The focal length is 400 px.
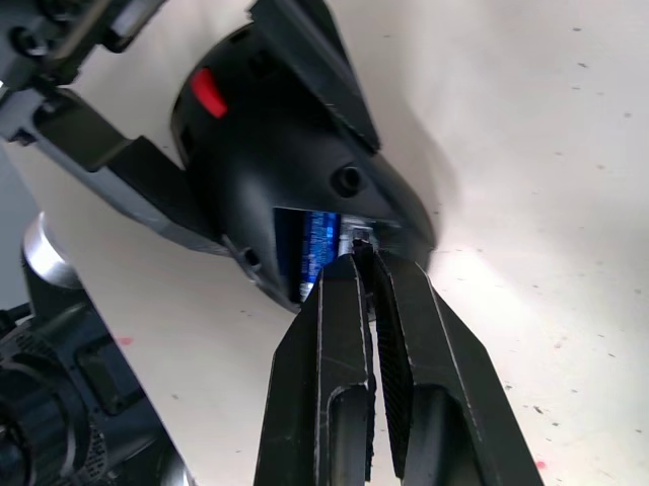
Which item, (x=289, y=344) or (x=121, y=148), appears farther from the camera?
(x=121, y=148)

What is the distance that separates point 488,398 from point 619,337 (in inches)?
3.49

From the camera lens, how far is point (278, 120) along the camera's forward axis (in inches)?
4.51

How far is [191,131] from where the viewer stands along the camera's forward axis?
0.130 metres

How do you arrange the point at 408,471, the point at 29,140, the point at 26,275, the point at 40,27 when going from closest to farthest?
1. the point at 408,471
2. the point at 40,27
3. the point at 29,140
4. the point at 26,275

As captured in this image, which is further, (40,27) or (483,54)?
(483,54)

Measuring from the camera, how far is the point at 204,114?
12.4 centimetres

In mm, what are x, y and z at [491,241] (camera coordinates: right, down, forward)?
(53, 0, 126)

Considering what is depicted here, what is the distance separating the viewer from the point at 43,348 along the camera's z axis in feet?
0.947

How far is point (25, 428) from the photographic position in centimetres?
25.1

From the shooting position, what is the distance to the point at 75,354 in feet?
0.955

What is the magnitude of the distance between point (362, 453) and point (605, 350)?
9.9 cm

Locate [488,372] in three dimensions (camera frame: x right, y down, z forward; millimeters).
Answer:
(26, 21, 62)

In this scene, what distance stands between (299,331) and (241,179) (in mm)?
62

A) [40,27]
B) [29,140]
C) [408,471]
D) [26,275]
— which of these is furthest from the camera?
[26,275]

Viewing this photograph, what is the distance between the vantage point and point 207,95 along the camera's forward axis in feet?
0.401

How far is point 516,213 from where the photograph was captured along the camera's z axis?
0.402 ft

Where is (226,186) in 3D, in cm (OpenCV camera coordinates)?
(-2.9, -1.6, 12.1)

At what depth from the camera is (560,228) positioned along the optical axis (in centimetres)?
11.9

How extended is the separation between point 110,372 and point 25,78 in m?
0.259

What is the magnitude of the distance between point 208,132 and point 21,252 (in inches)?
12.23

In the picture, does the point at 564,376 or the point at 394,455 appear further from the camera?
the point at 564,376
